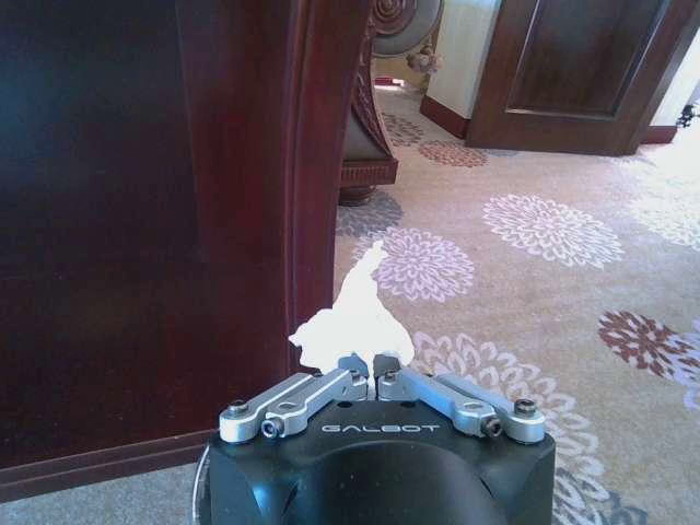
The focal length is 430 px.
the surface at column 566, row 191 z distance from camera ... 160.3 cm.
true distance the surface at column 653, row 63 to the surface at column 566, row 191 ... 75.9 cm.
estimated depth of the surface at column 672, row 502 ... 66.9 cm.
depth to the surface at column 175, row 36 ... 39.6 cm.
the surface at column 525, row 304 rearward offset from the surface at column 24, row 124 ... 60.8 cm.
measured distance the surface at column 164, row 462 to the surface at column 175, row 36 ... 56.9 cm.
